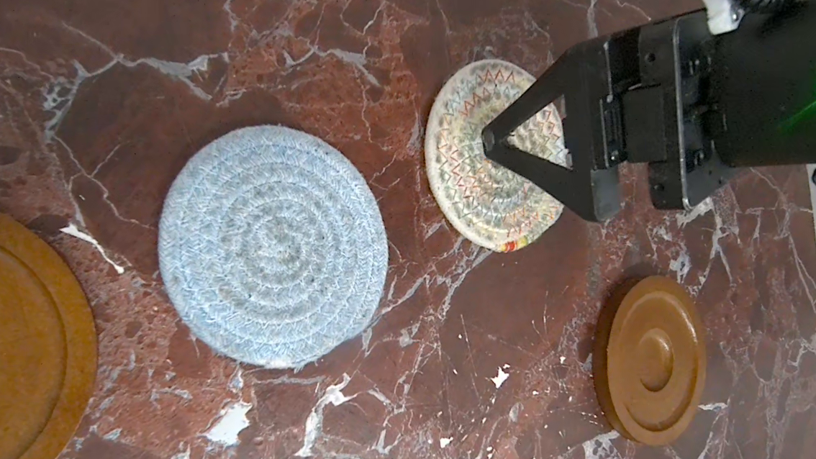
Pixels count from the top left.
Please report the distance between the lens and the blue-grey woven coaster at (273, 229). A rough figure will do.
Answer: 22 centimeters
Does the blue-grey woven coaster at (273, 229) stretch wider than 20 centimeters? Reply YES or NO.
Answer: NO
